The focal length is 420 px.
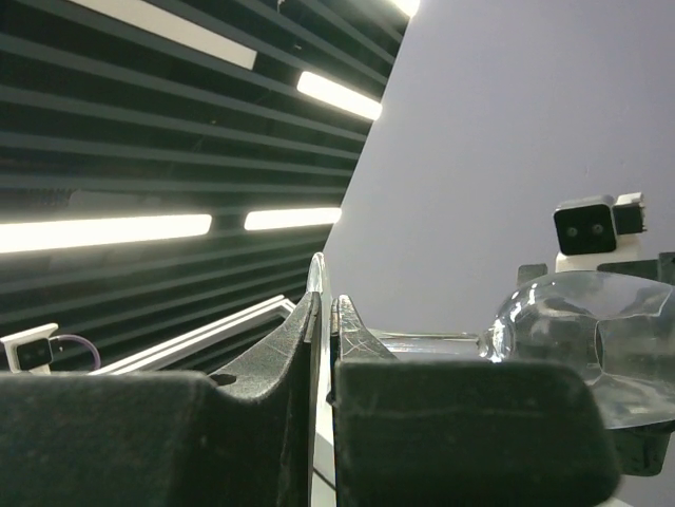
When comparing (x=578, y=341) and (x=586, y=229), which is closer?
(x=578, y=341)

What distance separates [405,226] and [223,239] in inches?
67.77

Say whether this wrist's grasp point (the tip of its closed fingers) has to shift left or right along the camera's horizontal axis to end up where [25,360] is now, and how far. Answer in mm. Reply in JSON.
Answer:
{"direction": "left", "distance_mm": 453}

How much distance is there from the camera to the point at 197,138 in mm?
1920

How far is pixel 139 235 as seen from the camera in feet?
6.114

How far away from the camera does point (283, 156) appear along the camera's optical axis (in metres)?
2.396

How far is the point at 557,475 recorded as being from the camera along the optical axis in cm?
2.9

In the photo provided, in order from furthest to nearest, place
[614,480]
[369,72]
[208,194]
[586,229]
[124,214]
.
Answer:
[369,72], [208,194], [124,214], [586,229], [614,480]

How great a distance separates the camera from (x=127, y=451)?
3.0 cm

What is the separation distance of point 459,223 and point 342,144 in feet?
6.757

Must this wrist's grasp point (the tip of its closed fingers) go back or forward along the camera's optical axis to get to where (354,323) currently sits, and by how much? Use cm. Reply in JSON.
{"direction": "back", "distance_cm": 4.0}

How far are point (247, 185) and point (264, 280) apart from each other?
0.786 meters

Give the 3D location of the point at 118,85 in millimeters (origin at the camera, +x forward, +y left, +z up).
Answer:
(1554, 858, 625)

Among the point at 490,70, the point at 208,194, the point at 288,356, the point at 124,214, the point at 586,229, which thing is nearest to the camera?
the point at 288,356

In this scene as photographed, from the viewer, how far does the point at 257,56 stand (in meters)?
1.879

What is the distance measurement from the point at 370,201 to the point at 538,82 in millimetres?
377

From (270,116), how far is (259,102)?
93 millimetres

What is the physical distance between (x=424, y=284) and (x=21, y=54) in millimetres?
1432

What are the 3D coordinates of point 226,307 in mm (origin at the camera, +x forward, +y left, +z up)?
(2681, 771, -371)

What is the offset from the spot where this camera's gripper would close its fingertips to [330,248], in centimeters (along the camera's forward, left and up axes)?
(80.9, 3.1, 2.1)

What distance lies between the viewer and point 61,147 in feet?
4.926

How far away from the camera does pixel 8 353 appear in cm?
55.8

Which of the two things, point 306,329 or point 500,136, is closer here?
point 306,329

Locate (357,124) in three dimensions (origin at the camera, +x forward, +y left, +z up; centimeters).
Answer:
(273.7, -7.7, 83.3)

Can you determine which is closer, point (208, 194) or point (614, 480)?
point (614, 480)

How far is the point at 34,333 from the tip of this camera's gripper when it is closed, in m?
0.640

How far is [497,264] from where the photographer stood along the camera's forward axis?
0.764 m
